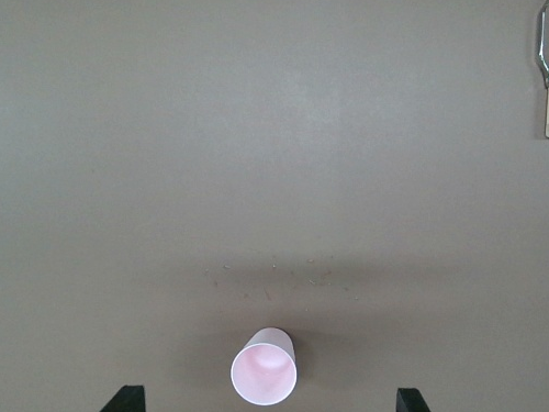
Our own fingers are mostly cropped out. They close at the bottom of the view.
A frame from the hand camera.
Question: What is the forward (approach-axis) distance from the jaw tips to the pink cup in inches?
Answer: About 15.2 inches.

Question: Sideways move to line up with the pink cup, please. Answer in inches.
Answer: Left by 1.5 inches.

